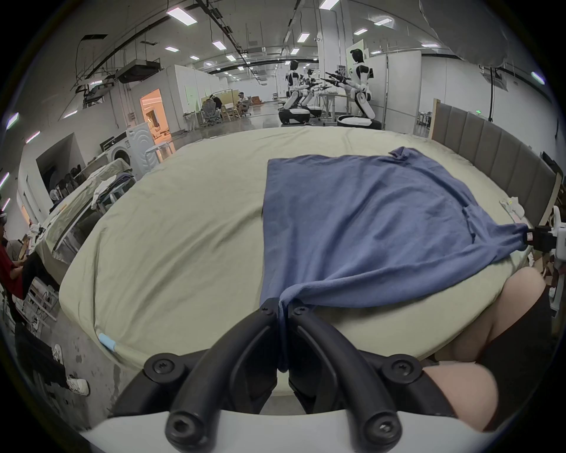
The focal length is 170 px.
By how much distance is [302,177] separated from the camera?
37.9cm

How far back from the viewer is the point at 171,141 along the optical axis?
470.4cm

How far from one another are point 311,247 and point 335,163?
0.32 m

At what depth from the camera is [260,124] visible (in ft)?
13.22

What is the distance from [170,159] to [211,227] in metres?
0.77

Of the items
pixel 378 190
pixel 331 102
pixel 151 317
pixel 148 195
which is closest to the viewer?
pixel 151 317

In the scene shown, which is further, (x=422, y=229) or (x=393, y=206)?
(x=393, y=206)

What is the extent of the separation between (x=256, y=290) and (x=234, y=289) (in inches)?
1.11

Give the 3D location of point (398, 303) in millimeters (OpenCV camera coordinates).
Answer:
(125, 83, 141)

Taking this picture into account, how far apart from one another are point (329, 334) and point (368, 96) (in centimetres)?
314.5

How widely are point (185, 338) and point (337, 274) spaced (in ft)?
0.61

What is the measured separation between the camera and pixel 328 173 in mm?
386

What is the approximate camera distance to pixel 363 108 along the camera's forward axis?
204.3cm

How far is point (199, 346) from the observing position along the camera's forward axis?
0.14 metres

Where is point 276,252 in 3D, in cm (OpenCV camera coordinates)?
(-0.8, 3.4, 22.7)

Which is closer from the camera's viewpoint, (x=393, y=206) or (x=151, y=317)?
(x=151, y=317)

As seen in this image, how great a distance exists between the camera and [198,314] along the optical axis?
0.17 m

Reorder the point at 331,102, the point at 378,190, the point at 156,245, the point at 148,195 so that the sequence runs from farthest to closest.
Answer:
the point at 331,102, the point at 148,195, the point at 378,190, the point at 156,245

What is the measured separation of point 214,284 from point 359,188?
0.32m

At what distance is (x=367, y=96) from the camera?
1.92 m

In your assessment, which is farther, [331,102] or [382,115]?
[331,102]

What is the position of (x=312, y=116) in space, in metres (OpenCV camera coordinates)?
(0.858, -3.209, 4.152)

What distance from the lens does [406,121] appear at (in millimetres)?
2030
